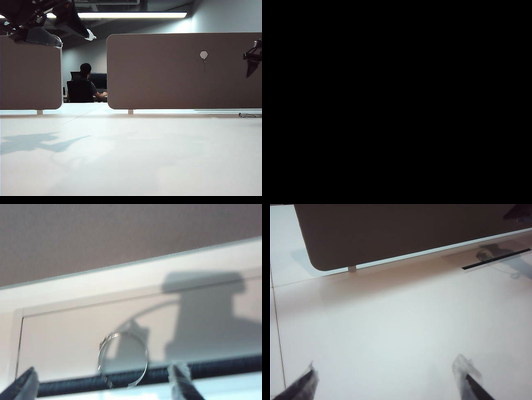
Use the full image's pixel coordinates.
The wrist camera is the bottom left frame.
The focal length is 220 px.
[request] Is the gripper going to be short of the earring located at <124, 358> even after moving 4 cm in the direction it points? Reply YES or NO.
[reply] YES.
